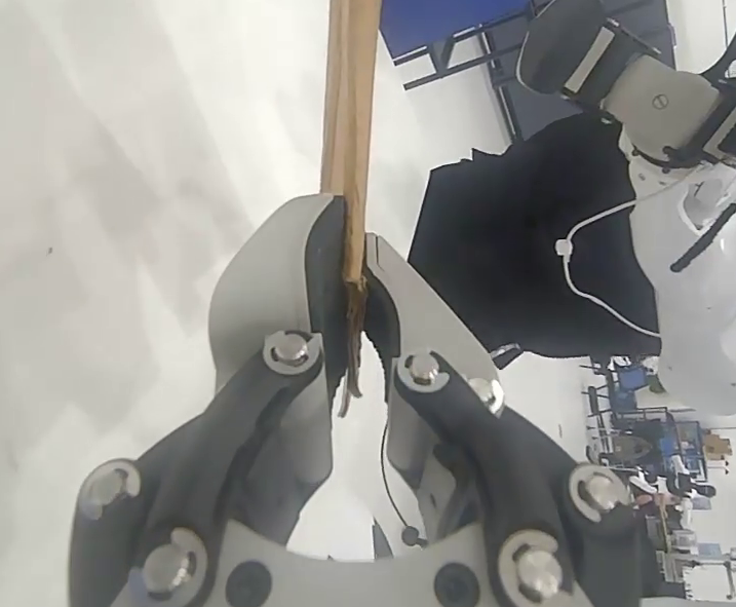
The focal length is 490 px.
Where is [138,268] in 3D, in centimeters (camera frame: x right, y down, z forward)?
(-9.9, -1.5, 20.7)

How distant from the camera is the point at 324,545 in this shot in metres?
0.299

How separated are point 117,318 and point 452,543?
0.568ft

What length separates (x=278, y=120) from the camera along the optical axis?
0.315m

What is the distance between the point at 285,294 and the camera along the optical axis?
0.103 m

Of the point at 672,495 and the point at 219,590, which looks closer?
the point at 219,590

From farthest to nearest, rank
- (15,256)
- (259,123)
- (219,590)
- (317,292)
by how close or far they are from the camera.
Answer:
(259,123), (15,256), (317,292), (219,590)

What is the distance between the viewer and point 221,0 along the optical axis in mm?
278

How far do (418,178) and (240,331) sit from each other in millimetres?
470

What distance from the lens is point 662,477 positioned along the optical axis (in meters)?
5.291

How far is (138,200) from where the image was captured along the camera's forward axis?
211mm

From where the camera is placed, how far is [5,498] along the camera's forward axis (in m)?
0.154

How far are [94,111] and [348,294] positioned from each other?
0.494ft

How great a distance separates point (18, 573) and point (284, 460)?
13.2 centimetres

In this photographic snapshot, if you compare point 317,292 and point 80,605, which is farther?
point 317,292

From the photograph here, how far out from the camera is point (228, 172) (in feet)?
0.871

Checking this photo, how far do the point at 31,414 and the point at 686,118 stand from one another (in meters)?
0.346

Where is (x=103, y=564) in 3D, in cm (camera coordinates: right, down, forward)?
(-3.5, 3.4, 6.6)

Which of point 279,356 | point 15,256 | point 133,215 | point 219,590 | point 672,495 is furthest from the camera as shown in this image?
point 672,495

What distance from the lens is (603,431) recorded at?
18.738 feet

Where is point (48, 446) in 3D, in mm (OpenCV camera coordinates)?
(-109, 49, 168)

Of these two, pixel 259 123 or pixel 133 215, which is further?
pixel 259 123

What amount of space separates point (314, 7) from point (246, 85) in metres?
0.147
